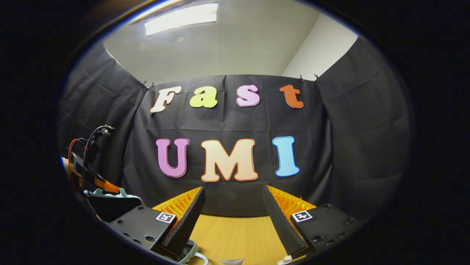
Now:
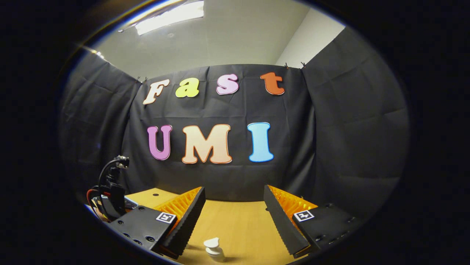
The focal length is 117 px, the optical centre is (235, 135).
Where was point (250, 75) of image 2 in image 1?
[269, 86]
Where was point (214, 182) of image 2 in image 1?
[239, 200]
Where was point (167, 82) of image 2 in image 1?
[178, 89]
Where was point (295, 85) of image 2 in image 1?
[312, 98]
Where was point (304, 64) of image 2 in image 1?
[317, 76]
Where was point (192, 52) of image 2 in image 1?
[200, 60]
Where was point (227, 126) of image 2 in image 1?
[252, 141]
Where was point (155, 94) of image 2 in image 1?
[165, 102]
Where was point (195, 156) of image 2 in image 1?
[217, 174]
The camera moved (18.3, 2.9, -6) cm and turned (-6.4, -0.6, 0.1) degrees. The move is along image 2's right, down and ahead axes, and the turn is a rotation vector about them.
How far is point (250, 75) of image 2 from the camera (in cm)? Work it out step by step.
In image 1: (269, 86)
Lens distortion: too large to triangulate
Estimated depth ≈ 95.3 cm
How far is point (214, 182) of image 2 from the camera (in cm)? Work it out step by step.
In image 1: (239, 200)
Lens distortion: too large to triangulate
Estimated depth ≈ 77.9 cm
